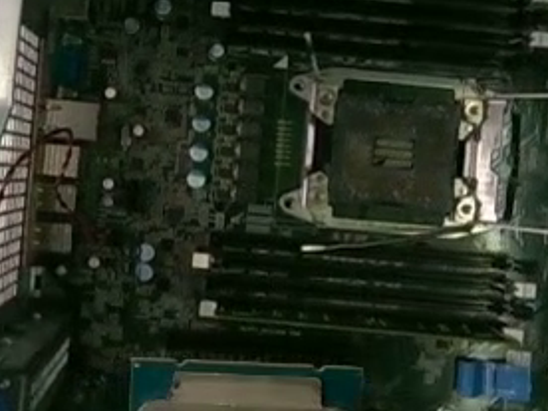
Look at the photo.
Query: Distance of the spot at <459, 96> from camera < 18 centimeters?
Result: no
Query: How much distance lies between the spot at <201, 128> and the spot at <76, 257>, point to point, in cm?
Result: 8.3 centimeters
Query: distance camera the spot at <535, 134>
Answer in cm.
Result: 38.5 centimeters
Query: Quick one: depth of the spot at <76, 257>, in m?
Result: 0.362 meters
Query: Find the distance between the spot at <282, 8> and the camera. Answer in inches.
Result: 14.5 inches
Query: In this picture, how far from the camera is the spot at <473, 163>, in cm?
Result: 37.6 centimeters
